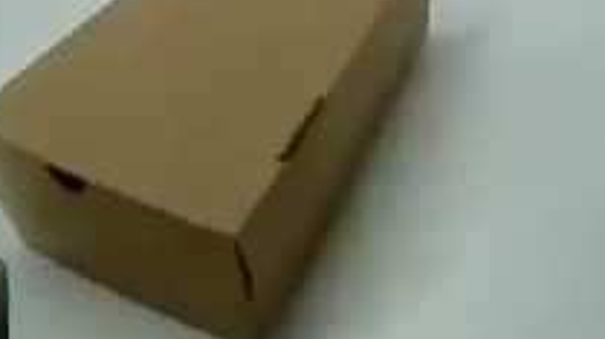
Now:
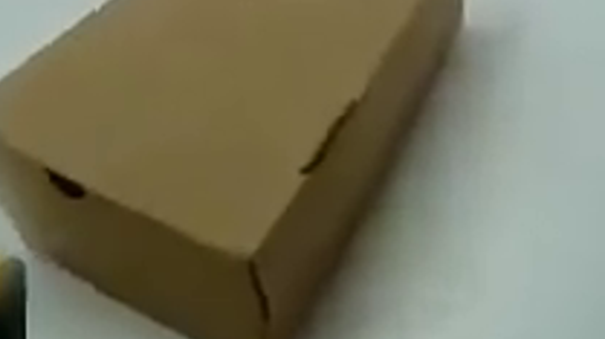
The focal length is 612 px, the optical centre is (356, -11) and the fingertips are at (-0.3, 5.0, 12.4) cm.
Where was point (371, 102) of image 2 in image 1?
[337, 105]
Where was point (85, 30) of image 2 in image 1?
[72, 45]
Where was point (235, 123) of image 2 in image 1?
[218, 120]
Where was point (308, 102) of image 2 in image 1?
[282, 98]
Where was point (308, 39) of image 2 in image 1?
[281, 44]
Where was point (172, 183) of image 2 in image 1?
[162, 173]
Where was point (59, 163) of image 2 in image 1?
[60, 161]
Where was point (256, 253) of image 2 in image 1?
[240, 232]
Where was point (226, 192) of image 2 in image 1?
[213, 180]
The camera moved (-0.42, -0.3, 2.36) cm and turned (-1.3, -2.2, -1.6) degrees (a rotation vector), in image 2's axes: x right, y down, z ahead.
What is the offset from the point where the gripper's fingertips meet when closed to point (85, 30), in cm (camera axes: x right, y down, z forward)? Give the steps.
Match in image 1: (72, 45)
Lens distortion: too large to triangulate
Depth ~ 27.9 cm
Right of the camera ~ -13.3 cm
Down from the camera ~ 2.0 cm
From the fingertips = (right, down, depth) - fingertips = (-13.3, 2.0, 27.9) - (-0.3, 5.0, 12.4) = (-13.0, -3.0, 15.5) cm
Between the fingers? no
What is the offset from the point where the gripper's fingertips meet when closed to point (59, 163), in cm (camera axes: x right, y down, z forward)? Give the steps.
Match in image 1: (60, 161)
Lens distortion: significant, but it mostly cancels in the depth
Corrected for the turn = (60, 161) rotated by (1.3, 2.2, 1.6) degrees = (86, 135)
Parallax in y = 135 - 163 = -28 px
Pixels from centre = 135 - (-11) = 146 px
Depth = (focal length * move down - pixels from centre * move ahead) / parallax = (612 * (-0.3) - 146 * 2.36) / (-28) = (-183.6 - 344.56) / (-28) = -528.16 / (-28) = 18.9 cm
Right of the camera ~ -10.3 cm
Down from the camera ~ 6.1 cm
From the fingertips = (right, down, depth) - fingertips = (-10.3, 6.1, 18.9) - (-0.3, 5.0, 12.4) = (-10.0, 1.1, 6.5) cm
Between the fingers? no
